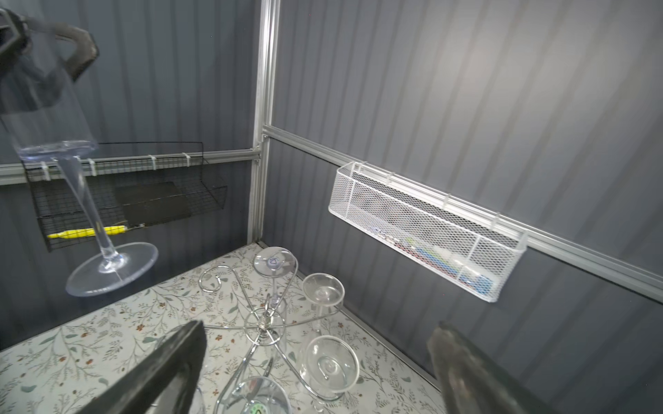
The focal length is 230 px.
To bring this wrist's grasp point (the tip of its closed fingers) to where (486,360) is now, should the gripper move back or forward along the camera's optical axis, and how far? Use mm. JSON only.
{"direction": "back", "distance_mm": 21}

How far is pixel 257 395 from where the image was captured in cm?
25.1

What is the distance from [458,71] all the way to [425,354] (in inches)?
27.12

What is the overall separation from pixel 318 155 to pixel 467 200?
424mm

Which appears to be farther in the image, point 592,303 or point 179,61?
point 179,61

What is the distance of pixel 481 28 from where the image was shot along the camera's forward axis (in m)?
0.443

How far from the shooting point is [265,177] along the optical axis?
3.156 feet

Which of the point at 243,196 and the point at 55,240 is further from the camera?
the point at 243,196

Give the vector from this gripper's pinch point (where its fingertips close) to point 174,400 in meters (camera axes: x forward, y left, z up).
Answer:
(-0.021, 0.045, -0.008)

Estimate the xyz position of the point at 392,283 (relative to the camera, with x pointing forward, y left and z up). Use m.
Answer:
(0.691, -0.217, -0.227)

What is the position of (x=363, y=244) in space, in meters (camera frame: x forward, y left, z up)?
(0.727, -0.138, -0.124)

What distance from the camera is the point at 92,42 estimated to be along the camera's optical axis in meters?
0.173

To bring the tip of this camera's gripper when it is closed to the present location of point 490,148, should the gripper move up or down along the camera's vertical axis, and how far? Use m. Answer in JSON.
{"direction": "up", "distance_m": 0.153}

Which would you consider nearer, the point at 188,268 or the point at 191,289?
the point at 191,289

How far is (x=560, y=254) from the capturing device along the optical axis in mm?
423

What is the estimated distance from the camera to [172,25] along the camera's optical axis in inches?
23.07

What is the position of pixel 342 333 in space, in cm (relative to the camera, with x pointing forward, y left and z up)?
(71.1, -6.9, -37.8)

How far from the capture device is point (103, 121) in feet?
1.814

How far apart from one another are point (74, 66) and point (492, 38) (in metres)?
0.606

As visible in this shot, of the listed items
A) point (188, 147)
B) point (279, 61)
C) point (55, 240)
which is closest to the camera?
point (55, 240)

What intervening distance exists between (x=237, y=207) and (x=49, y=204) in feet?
1.681

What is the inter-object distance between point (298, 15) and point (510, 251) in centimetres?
78.9

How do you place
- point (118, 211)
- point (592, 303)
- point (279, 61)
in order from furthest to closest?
point (279, 61), point (118, 211), point (592, 303)

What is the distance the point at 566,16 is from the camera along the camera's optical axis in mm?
375

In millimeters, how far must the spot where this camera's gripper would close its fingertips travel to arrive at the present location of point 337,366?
251

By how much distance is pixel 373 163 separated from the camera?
649mm

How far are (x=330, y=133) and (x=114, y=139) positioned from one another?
0.567 meters
